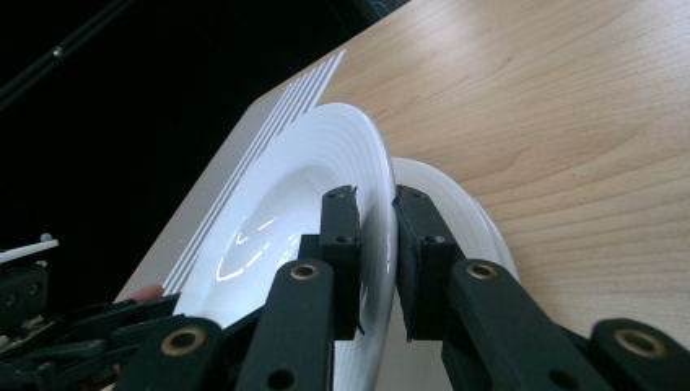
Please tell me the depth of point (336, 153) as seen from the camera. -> 16.4 cm
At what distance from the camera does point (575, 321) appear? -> 13.3 cm
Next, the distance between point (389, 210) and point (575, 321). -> 9.8 cm
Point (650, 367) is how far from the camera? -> 4.9 cm
